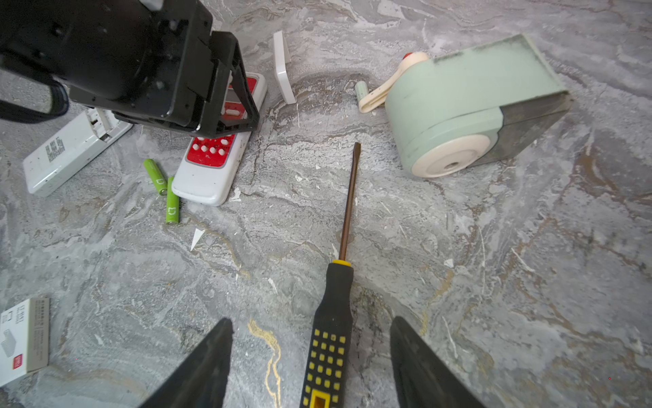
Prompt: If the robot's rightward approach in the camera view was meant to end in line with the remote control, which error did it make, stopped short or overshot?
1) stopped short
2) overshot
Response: 2

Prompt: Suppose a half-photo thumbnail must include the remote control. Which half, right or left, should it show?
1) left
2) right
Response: 1

